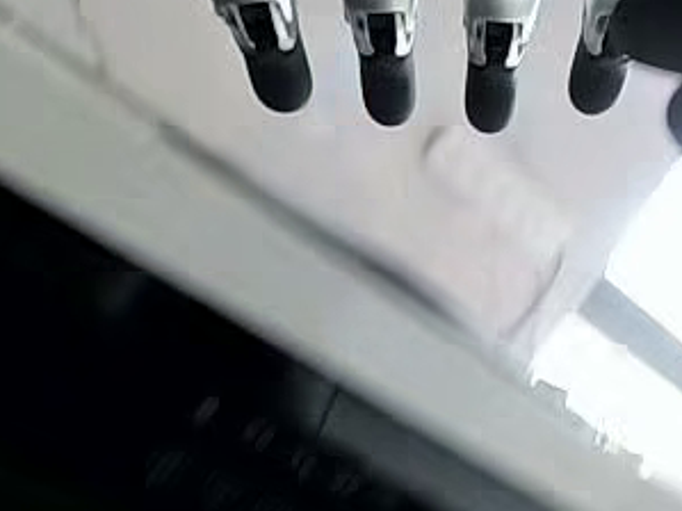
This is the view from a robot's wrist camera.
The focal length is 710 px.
**Question:** The point at x=62, y=201 — depth?
a) 0.272 meters
b) 0.553 meters
c) 0.388 meters
**Answer:** a)

**Question:** Where along the depth axis is the point at x=498, y=183, counting from the camera?
a) 2.830 meters
b) 1.559 meters
c) 0.859 meters
d) 0.473 meters
**Answer:** c)

**Question:** Could you check if the point at x=580, y=286 is closer to the camera than 2.3 meters?
a) No
b) Yes
**Answer:** b)

**Question:** Let me know the depth of the point at x=578, y=320.
a) 0.926 meters
b) 0.437 meters
c) 0.098 meters
d) 0.207 meters
**Answer:** a)

**Question:** how far between the point at x=578, y=320 and the point at x=62, y=201
a) 0.779 meters
b) 2.945 meters
c) 0.401 meters
d) 1.515 meters
**Answer:** a)

**Question:** Estimate the camera's range to the point at x=160, y=188.
a) 0.545 meters
b) 0.278 meters
c) 0.142 meters
d) 1.069 meters
**Answer:** b)

